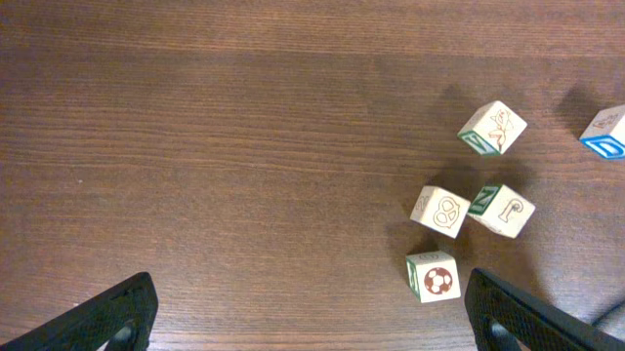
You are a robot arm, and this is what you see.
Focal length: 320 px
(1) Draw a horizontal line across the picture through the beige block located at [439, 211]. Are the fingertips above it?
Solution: no
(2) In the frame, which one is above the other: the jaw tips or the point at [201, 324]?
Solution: the jaw tips
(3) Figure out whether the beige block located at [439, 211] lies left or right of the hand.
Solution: right
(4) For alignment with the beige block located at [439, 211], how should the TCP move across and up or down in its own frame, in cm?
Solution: right: 9.6, down: 5.7
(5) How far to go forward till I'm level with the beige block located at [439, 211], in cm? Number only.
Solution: 13.3
